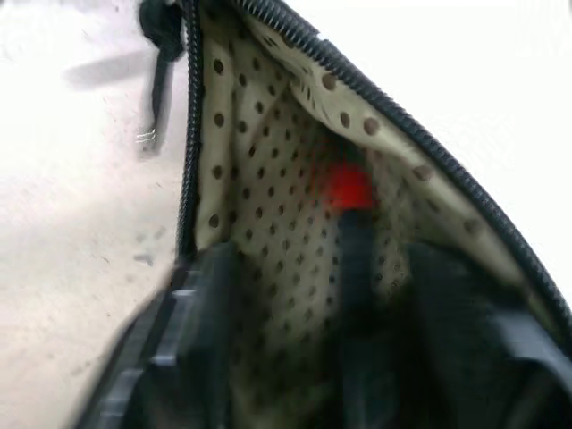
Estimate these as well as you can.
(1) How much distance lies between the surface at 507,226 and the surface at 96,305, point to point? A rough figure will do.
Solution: About 15 cm.
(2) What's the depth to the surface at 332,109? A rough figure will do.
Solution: About 9 cm.
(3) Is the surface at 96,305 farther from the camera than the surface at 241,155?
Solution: Yes.
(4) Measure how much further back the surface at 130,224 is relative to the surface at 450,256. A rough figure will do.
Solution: About 8 cm.
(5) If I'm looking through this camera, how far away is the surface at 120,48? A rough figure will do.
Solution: About 17 cm.
